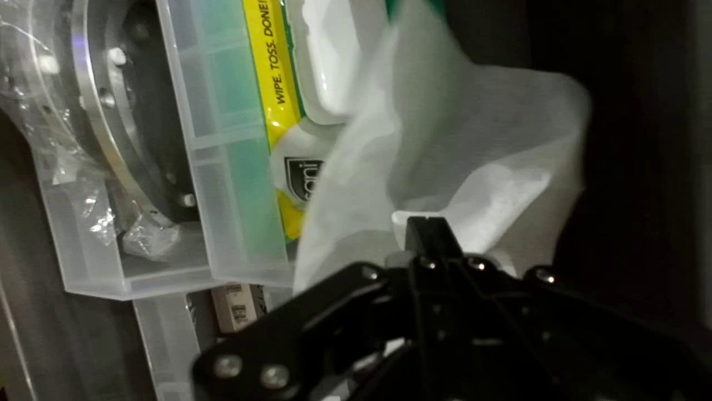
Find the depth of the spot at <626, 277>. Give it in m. roughly 0.176 metres
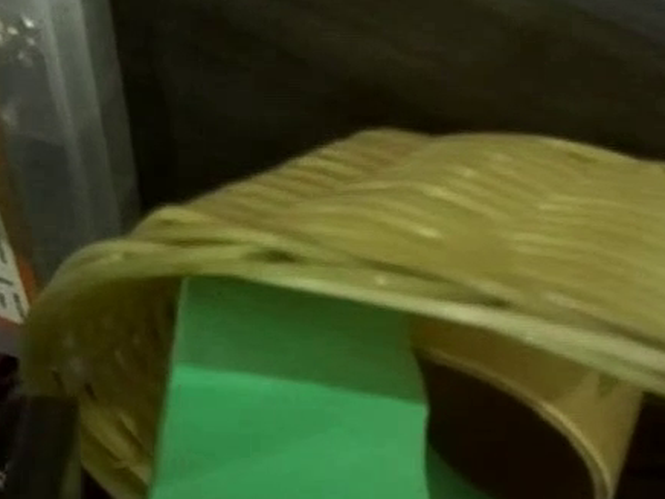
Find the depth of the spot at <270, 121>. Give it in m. roughly 0.235 metres
